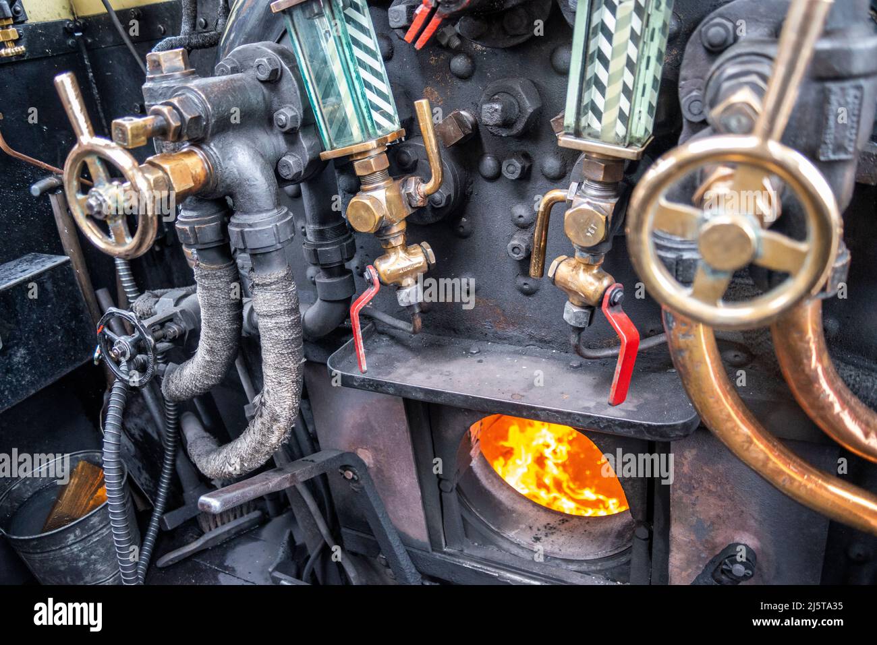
In this image, which is closer: the flexible metal conduit seen at (117,483) or the black metal plate seen at (517,382)?
Closer: the black metal plate
In this image, which is closer: the point at (486,540) or the brass handwheel seen at (734,231)?
Closer: the brass handwheel seen at (734,231)
In this image, which is closer: the black pipe seen at (326,257) or the point at (97,36)?
Closer: the black pipe seen at (326,257)
In this image, which is closer: the point at (691,223) or the point at (173,334)?
Closer: the point at (691,223)
Give the 3D distance separating the brass handwheel seen at (734,231) and the black pipe seen at (326,257). [m] Roughly is fine.
Just about 0.7 m.
Checking: how far is the flexible metal conduit seen at (117,483) from the black metal plate seen at (517,382)? [m] Roughly is fine.
Looks like 0.7 m.
